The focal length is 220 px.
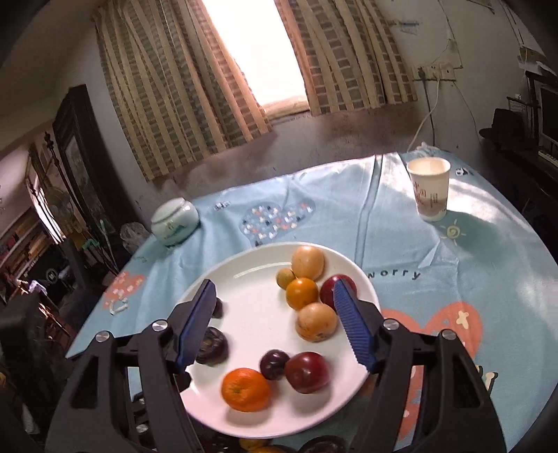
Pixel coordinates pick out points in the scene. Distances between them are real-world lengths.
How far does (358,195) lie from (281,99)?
2.396 ft

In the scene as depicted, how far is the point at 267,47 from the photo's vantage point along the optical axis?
0.72 m

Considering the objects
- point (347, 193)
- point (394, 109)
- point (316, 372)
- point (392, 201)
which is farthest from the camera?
point (394, 109)

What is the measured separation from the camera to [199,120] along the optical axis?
2.870ft

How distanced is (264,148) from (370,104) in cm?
55.9

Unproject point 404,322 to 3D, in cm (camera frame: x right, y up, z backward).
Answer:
(13.3, -9.8, -17.9)

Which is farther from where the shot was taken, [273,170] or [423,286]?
[273,170]

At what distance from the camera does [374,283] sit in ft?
0.78

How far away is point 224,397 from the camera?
5.73 inches

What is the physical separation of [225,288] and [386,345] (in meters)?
0.27

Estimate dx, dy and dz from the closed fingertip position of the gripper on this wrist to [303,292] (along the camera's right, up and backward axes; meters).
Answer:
(0.029, -0.033, -0.094)

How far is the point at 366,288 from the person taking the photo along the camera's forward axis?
0.20 m

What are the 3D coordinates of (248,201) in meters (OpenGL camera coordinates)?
(-0.070, 0.065, -0.532)

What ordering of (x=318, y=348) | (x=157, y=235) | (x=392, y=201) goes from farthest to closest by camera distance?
1. (x=157, y=235)
2. (x=392, y=201)
3. (x=318, y=348)

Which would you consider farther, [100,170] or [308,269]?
[100,170]

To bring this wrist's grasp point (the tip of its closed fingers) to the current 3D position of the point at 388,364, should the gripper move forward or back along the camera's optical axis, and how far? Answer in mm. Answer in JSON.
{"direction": "back", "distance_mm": 76}

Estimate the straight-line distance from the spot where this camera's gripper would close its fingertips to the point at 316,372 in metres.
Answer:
0.09

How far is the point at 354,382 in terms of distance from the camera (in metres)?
0.13

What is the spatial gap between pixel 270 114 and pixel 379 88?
20.18 inches

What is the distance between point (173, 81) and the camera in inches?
30.06

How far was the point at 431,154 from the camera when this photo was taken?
404mm

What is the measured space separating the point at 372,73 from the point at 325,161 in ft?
1.65

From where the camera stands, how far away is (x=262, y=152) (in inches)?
41.10

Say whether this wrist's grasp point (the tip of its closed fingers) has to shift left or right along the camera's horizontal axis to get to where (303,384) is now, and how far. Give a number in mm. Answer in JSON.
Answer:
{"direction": "right", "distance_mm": 21}

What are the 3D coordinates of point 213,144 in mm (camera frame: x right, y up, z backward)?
(-287, 378, -896)

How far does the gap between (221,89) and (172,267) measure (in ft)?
2.56
